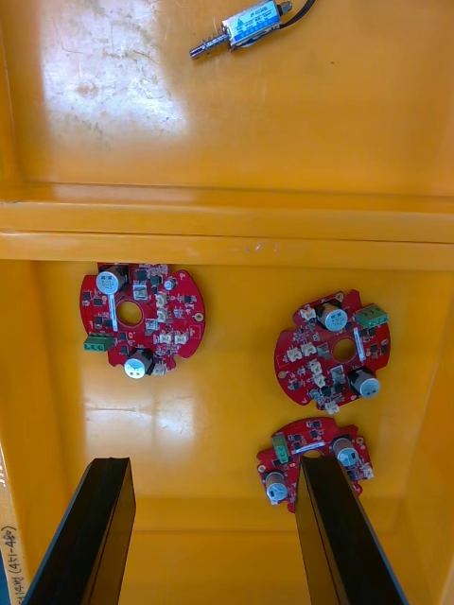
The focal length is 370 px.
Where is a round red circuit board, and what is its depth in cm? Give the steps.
Location: (306, 362)
Edge pixels: (277, 378), (388, 327)
Apparent span = √((388 − 277)² + (378 − 327)²) = 122 px
Physical span ≈ 9.0 cm
Distance = focal length × physical span / apparent span = 370 × 9.0 / 122 = 27.3 cm
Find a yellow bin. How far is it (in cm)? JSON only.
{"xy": [340, 144], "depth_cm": 23.5}
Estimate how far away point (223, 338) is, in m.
0.277
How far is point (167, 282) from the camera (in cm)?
24.9
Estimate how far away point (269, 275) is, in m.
0.261
